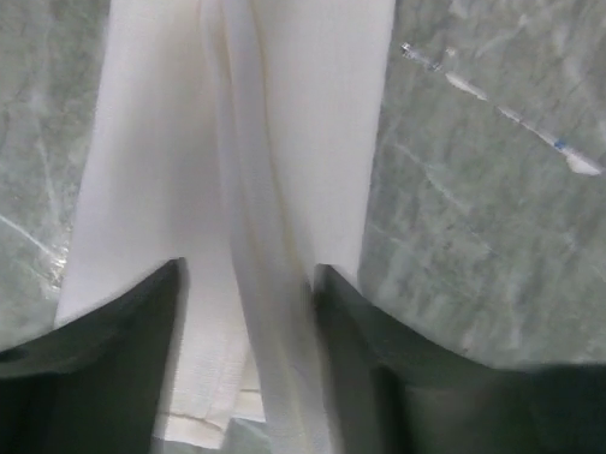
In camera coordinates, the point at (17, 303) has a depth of 6.9 inches.
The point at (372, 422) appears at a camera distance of 2.7 inches.
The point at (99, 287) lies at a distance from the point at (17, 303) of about 1.3 inches.
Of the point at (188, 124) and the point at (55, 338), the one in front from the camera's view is the point at (55, 338).
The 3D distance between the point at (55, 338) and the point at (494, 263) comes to 7.3 inches.
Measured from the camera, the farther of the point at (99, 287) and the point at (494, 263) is the point at (494, 263).
